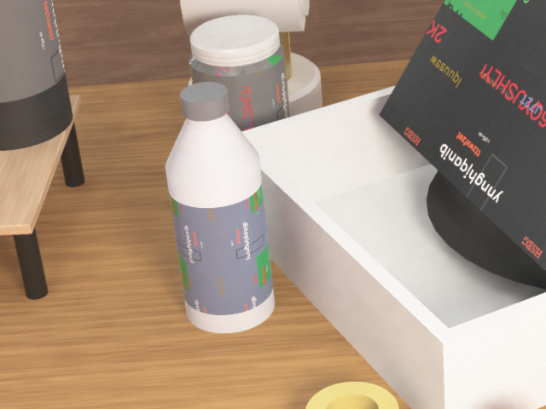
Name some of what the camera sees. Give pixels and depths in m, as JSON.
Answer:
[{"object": "bottle", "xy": [218, 216], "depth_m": 0.882}]

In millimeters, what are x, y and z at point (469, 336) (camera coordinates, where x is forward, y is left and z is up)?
(781, -111, -75)

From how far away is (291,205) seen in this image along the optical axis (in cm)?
93.1

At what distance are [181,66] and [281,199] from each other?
0.62 m

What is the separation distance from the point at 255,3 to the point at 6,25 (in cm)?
21.8

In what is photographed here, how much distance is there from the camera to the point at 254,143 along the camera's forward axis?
1013mm

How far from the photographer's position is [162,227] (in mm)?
1054

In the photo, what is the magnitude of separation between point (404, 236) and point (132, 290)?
202 mm

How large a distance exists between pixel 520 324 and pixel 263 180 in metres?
0.24

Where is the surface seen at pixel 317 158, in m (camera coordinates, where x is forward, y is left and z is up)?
(1.044, -0.034, 0.035)

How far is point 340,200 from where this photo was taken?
3.475ft

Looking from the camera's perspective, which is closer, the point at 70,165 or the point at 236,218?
the point at 236,218

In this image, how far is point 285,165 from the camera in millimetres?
1034

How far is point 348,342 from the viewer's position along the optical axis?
35.73 inches

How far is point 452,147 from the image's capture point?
3.126ft

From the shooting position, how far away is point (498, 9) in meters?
0.95

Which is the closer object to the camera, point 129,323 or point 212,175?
point 212,175

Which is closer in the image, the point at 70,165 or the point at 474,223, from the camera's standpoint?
the point at 474,223
